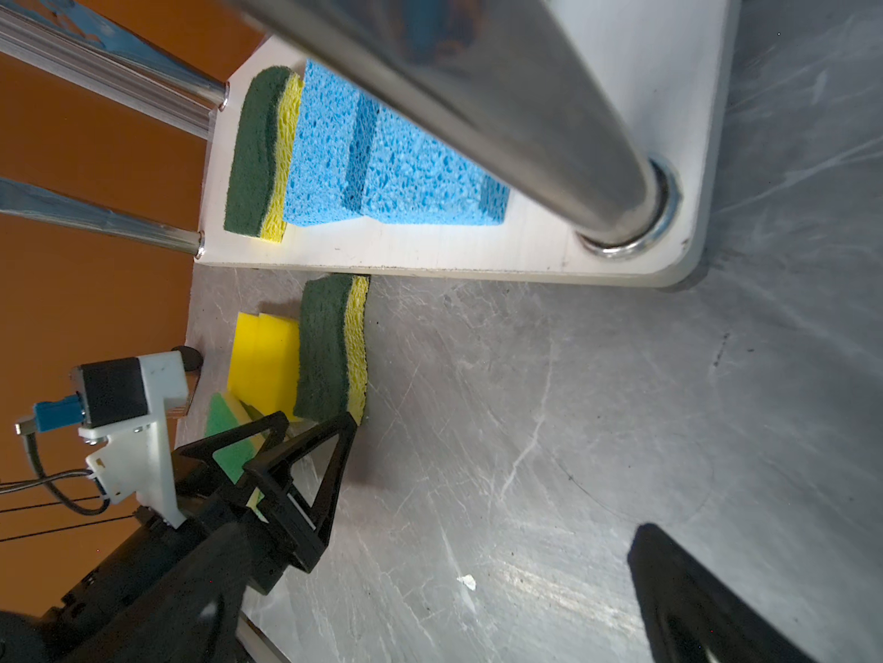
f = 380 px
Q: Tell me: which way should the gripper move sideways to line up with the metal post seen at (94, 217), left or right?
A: left
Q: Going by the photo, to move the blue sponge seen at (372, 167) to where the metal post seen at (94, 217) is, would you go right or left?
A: left
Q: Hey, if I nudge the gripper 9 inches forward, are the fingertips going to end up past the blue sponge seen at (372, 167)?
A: yes
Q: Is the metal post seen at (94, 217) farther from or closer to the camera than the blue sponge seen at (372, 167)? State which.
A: farther
